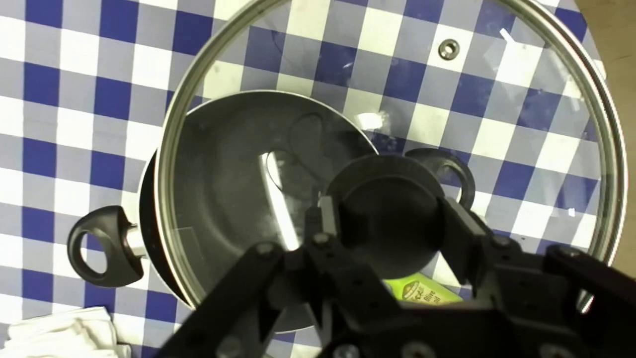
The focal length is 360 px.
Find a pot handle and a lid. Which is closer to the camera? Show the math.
Pot handle: pixel (105, 223), depth: about 34.4 cm
Lid: pixel (438, 71), depth: about 41.2 cm
Comparison: 34.4 < 41.2
Closer to the camera: pot handle
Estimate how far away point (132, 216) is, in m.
0.449
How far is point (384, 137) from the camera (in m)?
0.429
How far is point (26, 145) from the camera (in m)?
0.431
